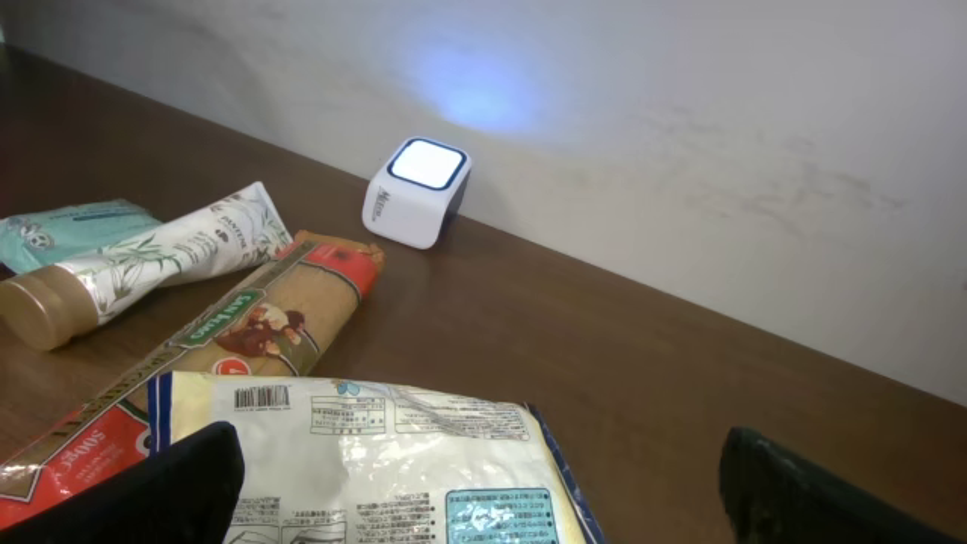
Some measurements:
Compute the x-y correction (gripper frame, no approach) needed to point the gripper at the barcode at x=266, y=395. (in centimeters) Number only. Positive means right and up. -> (-11.0, -9.1)
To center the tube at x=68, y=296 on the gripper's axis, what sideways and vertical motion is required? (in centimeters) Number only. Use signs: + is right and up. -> (-25.2, -6.7)
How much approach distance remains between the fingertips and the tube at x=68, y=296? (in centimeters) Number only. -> 18.9
